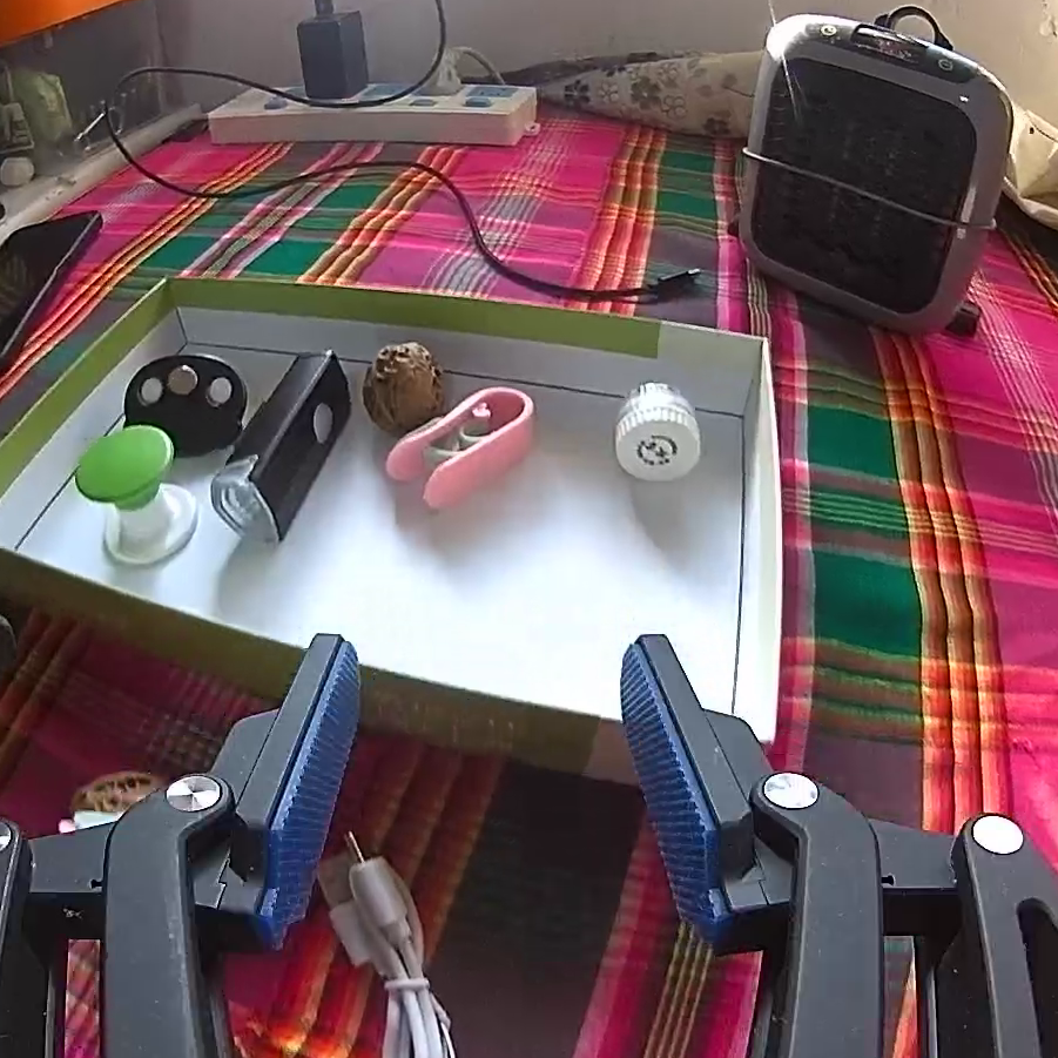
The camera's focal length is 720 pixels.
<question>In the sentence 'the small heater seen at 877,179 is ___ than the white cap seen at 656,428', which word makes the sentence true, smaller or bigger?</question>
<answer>bigger</answer>
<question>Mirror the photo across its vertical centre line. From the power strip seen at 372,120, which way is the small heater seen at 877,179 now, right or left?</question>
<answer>left</answer>
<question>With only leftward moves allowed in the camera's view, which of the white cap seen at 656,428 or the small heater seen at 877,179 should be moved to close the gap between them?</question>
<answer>the small heater</answer>
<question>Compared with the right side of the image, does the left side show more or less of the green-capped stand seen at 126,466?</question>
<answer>more</answer>
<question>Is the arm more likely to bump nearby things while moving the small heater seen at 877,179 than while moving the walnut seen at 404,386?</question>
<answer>yes</answer>
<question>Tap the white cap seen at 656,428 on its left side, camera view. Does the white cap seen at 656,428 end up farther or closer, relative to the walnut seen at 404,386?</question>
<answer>farther</answer>
